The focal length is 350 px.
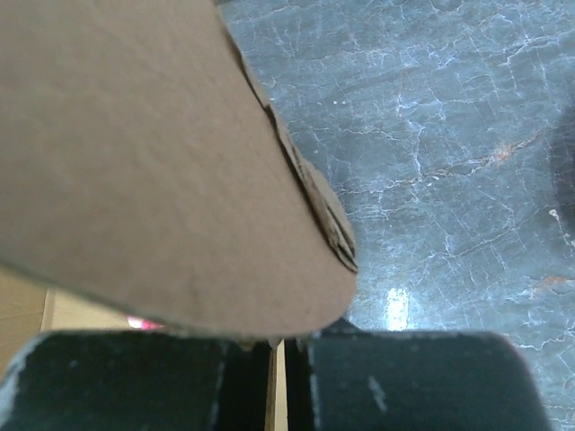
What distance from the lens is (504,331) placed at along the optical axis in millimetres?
252

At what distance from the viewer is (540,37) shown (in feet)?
0.878

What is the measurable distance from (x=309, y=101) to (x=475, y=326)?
219 mm

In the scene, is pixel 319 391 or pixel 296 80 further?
pixel 296 80

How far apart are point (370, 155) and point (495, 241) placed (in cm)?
11.3

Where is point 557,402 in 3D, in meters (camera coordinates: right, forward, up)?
(0.188, 0.242, -0.129)

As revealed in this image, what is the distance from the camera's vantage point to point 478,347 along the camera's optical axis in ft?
0.108

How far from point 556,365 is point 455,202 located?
0.132m

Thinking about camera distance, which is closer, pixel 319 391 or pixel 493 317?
pixel 319 391

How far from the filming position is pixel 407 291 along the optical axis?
0.880 feet

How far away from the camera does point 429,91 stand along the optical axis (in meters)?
0.280

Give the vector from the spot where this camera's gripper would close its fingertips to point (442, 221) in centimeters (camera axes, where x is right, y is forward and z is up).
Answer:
(12.2, 11.9, 1.7)

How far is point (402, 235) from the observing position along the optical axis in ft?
0.895

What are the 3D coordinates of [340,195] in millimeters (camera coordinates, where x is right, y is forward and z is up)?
(44, 286, 17)

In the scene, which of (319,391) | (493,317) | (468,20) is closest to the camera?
(319,391)

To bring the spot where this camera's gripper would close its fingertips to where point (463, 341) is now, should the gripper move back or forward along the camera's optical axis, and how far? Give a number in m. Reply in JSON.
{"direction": "back", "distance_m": 0.116}

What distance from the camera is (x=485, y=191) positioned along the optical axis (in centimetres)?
26.4

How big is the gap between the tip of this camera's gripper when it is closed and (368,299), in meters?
0.148

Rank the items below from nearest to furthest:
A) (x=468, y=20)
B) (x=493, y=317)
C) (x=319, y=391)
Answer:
1. (x=319, y=391)
2. (x=493, y=317)
3. (x=468, y=20)

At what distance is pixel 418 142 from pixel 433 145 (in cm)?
1.2

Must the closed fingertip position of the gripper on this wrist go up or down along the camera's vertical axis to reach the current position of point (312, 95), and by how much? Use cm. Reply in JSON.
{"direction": "up", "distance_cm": 12.4}

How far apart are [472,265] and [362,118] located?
143mm

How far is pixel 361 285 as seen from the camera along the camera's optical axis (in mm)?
275

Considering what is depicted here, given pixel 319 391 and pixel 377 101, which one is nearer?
pixel 319 391

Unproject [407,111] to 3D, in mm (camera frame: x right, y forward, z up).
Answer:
(98, 282, 84)

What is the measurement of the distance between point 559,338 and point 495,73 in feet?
0.664

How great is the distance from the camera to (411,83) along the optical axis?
28.3 cm
